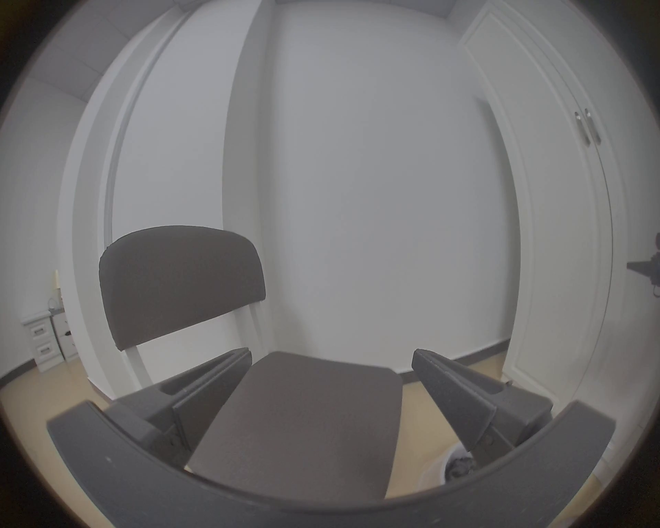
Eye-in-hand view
the spot at (192, 350) vs the spot at (243, 154), which is further away
(a) the spot at (243, 154)
(b) the spot at (192, 350)
Answer: (a)
From the camera, how far is the spot at (321, 176)?
(a) 67.2cm
(b) 99.0cm
Answer: (a)
Okay, the spot at (400, 142) versus the spot at (168, 282): which one's closer to the camera?
(a) the spot at (168, 282)
(b) the spot at (400, 142)
Answer: (a)
i need the depth for the spot at (362, 218)
(a) 68.9cm
(b) 17.3cm
(c) 34.6cm
(d) 137.2cm
Answer: (a)
How far back from the lens is the spot at (392, 120)?
(a) 64.2cm
(b) 45.1cm
Answer: (a)
